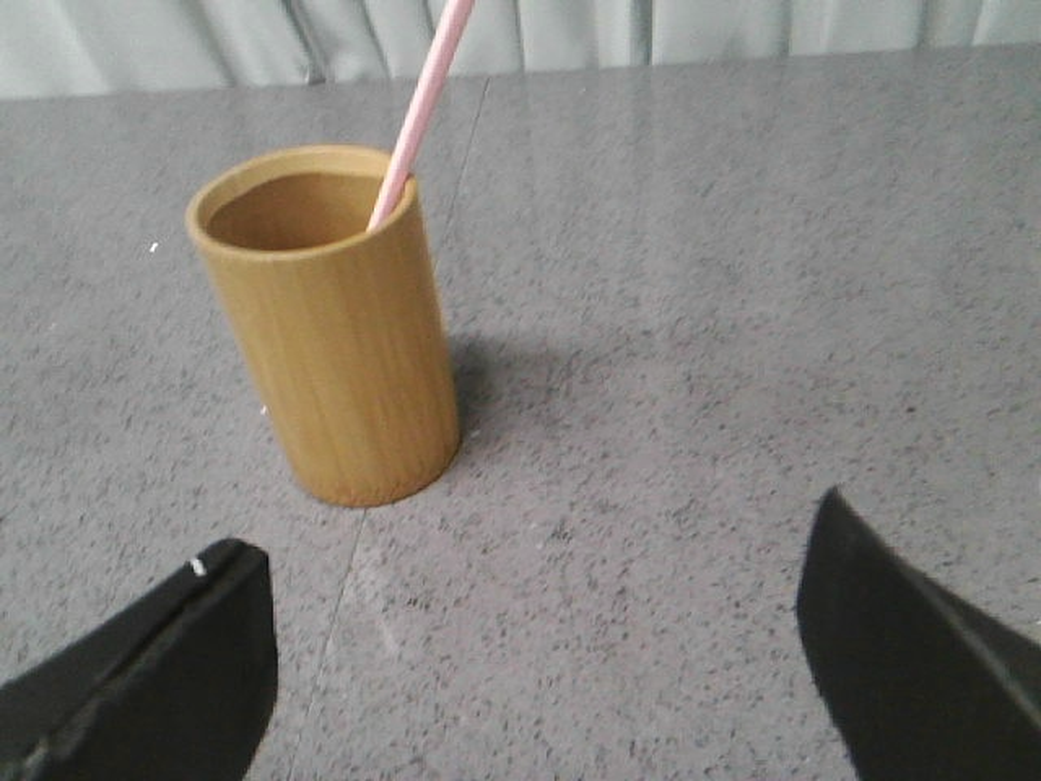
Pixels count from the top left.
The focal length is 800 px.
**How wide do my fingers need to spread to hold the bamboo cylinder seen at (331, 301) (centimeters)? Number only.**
7.6

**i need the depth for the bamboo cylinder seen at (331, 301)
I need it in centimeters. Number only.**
27.4

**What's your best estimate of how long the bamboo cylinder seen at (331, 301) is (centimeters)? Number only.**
14.9

